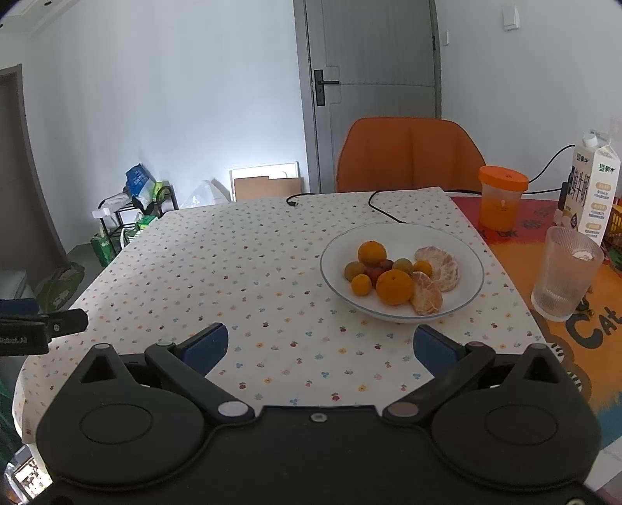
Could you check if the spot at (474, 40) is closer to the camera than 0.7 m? No
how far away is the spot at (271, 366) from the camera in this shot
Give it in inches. ~10.8 in
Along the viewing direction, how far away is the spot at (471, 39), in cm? ~97.3 cm
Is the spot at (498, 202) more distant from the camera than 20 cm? Yes
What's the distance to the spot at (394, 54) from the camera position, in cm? ~141.3 cm
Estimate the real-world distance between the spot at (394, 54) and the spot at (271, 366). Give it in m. ~1.836 m
